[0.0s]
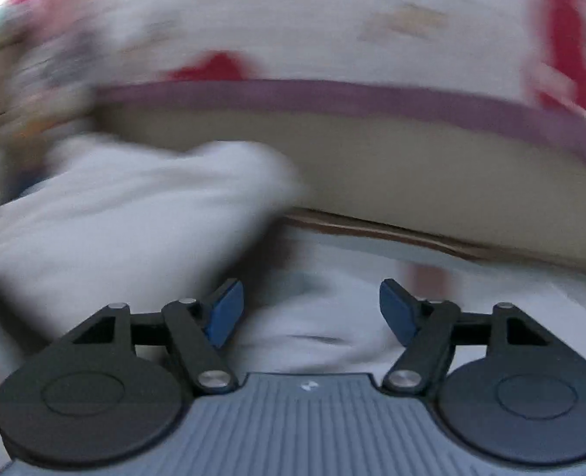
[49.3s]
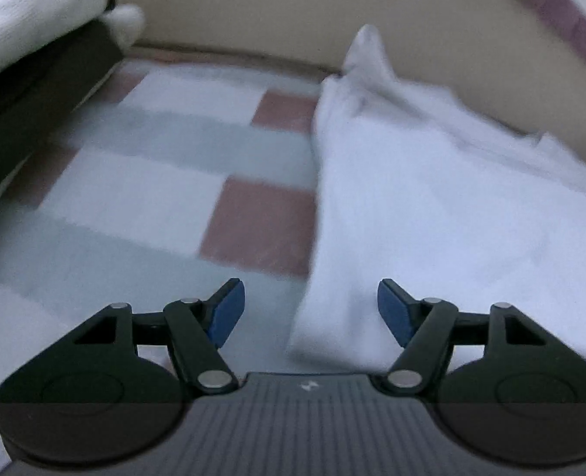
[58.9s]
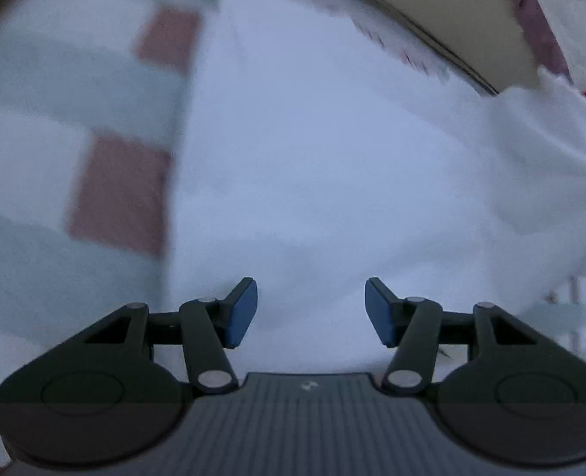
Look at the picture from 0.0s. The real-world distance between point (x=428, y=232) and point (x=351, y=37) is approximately 312 millimetres.
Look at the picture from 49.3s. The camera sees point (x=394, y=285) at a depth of 137 millimetres.
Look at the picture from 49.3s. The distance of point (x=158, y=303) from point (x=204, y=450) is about 145 millimetres.
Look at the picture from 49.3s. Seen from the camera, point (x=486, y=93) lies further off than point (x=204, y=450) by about 283 millimetres.
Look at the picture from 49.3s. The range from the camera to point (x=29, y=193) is 201 millimetres.
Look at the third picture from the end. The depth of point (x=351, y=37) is 379 millimetres.
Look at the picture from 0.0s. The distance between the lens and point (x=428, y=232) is 472 millimetres.
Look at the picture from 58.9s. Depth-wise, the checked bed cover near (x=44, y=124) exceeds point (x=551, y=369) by 93 millimetres.
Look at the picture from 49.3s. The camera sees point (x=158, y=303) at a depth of 175 millimetres.
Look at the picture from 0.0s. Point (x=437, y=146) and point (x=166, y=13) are 525 millimetres apart.
